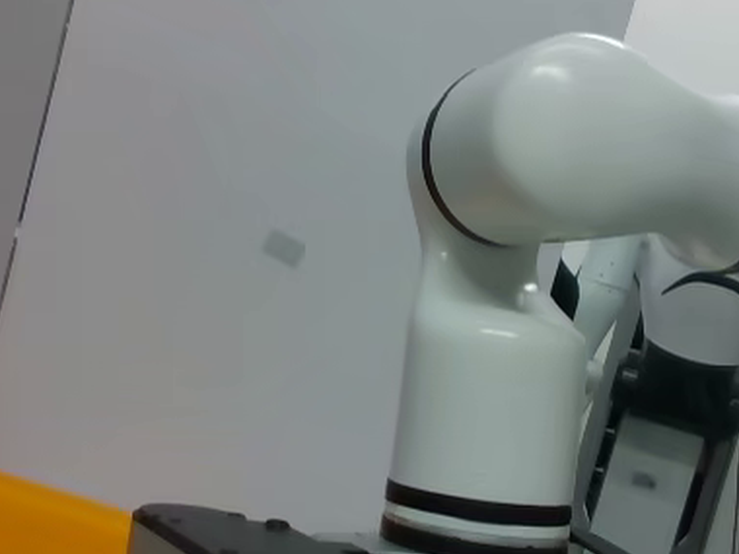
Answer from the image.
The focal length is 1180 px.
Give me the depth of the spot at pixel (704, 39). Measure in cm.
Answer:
Approximately 244.5 centimeters.
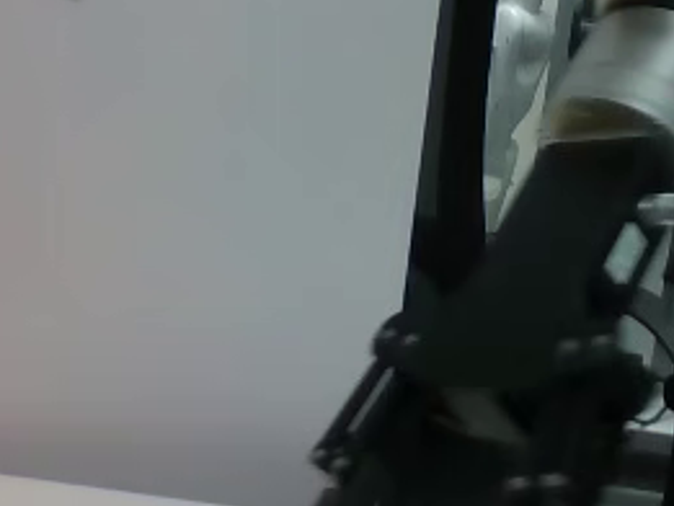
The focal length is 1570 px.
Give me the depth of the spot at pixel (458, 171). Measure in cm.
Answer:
Approximately 147.9 centimeters.
